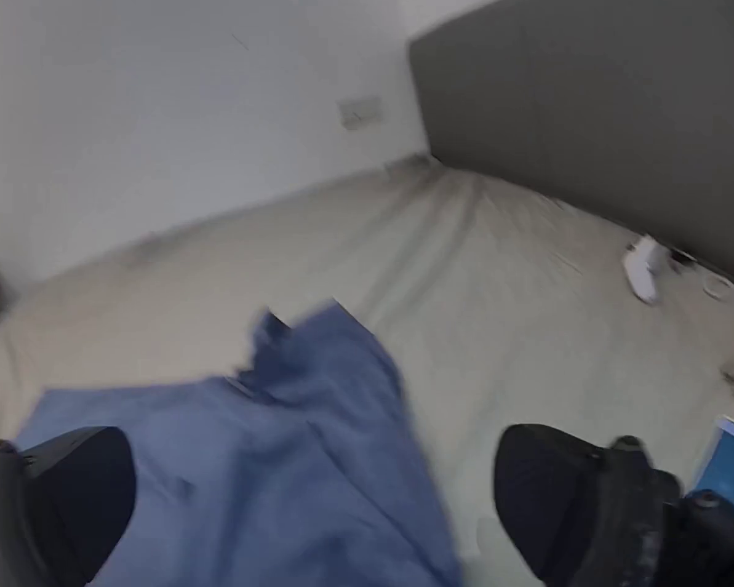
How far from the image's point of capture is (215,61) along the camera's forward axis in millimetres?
1070

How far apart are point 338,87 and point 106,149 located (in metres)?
1.013

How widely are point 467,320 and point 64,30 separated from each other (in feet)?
5.925

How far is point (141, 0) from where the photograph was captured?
846 mm

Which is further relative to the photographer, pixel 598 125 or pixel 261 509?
pixel 598 125

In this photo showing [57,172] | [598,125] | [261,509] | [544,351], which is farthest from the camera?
[57,172]

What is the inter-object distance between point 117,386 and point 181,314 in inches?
9.43

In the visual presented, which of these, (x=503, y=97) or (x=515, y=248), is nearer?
(x=515, y=248)

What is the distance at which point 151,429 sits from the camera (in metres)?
0.405

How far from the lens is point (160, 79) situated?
1.034m

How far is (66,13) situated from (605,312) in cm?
200.9

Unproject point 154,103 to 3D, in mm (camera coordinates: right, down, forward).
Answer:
(-831, -754, 1068)

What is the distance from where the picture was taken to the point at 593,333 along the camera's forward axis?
0.427 m

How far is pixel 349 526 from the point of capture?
27.9cm

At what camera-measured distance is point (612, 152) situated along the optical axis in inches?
21.77

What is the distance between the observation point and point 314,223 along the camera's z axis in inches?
41.53

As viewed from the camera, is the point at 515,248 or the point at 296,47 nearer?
the point at 515,248

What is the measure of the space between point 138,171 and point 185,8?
71.7 cm

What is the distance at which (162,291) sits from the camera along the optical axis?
2.789ft

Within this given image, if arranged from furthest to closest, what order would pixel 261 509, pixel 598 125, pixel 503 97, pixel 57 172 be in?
pixel 57 172 > pixel 503 97 > pixel 598 125 > pixel 261 509

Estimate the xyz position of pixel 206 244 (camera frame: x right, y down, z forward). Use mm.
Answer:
(-553, -165, 1112)

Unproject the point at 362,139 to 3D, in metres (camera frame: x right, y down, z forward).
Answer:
(-0.009, -0.639, 1.368)

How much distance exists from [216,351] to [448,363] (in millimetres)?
388
